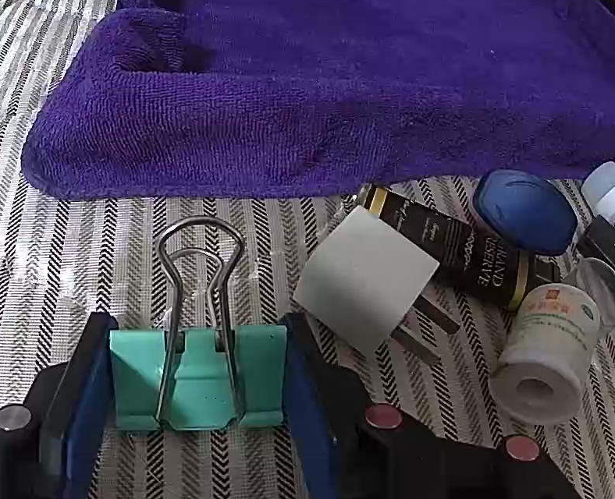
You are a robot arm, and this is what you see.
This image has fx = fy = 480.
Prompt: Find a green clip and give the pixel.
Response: x=197, y=378

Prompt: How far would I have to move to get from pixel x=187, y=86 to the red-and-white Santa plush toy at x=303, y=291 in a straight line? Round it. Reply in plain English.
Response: I don't see any red-and-white Santa plush toy in this image.

